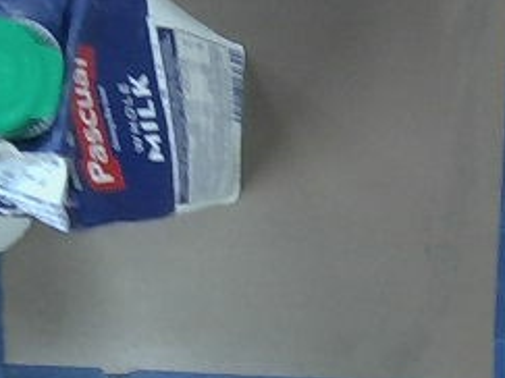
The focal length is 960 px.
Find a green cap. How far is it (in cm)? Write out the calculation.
Location: (3, 65)
Edge pixels: (3, 17), (3, 136)
Size in the image = 136 - 17 = 119 px
True size ~ 3.1 cm
Depth = focal length * true size / size in the image = 960 * 3.1 / 119 = 25.0 cm
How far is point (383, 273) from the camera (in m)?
0.441
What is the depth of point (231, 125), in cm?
40.9
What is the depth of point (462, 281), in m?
0.437
